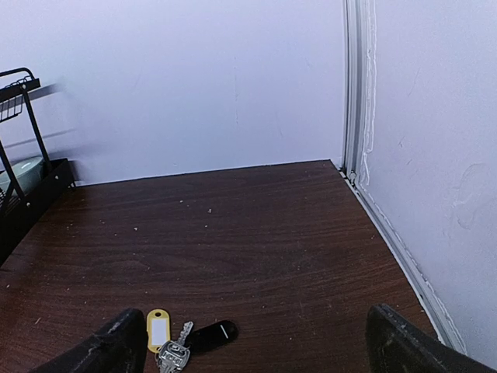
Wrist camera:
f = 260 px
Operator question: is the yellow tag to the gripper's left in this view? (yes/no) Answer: yes
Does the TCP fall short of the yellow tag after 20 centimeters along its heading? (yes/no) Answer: no
